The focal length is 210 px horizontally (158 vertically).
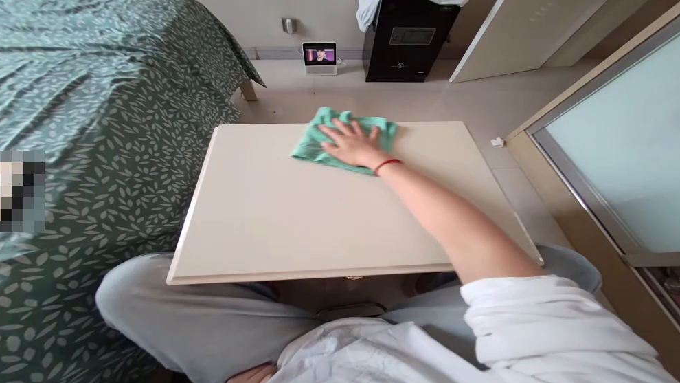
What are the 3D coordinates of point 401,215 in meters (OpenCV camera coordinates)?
(0.104, 0.054, 0.361)

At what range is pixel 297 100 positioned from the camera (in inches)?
52.69

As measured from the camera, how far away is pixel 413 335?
0.314 metres

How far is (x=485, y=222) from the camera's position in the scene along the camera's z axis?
0.240m

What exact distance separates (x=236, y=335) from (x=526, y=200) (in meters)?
1.477

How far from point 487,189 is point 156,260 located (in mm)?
571

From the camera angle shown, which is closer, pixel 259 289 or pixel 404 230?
pixel 404 230

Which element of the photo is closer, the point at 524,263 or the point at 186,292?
the point at 524,263

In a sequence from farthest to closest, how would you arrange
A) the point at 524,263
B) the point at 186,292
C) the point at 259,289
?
the point at 259,289
the point at 186,292
the point at 524,263

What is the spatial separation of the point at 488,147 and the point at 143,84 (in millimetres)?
1617

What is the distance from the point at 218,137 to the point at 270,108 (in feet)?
3.195

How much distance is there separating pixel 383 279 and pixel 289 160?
0.788 meters

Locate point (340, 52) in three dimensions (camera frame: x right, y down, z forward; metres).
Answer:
(0.002, -1.275, 1.563)

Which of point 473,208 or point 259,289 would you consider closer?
point 473,208

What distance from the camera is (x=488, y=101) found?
1.720 metres

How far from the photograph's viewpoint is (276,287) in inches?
26.38

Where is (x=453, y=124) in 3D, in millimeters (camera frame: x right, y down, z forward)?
(245, -190, 476)

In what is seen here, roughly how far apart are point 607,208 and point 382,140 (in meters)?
1.225

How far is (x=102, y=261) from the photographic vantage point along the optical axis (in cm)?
35.5

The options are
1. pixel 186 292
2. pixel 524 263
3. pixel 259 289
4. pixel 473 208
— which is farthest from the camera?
pixel 259 289

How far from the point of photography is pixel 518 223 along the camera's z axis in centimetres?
35.8

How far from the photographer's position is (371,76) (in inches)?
55.91

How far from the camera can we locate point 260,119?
1312mm
